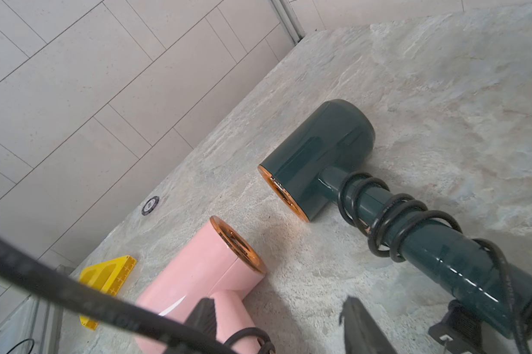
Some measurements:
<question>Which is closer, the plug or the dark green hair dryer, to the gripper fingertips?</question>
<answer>the plug</answer>
